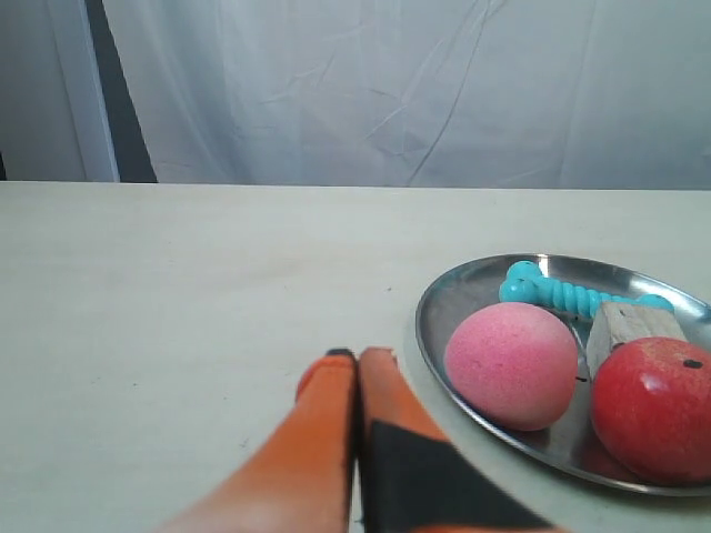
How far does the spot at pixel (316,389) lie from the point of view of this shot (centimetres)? 9.6 centimetres
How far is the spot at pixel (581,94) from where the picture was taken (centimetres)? 80.5 centimetres
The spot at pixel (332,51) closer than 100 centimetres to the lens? yes
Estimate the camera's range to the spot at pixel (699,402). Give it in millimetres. 286 millimetres
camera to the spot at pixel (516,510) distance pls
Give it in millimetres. 64 millimetres
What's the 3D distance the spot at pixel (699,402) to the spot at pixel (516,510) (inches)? 11.0 inches
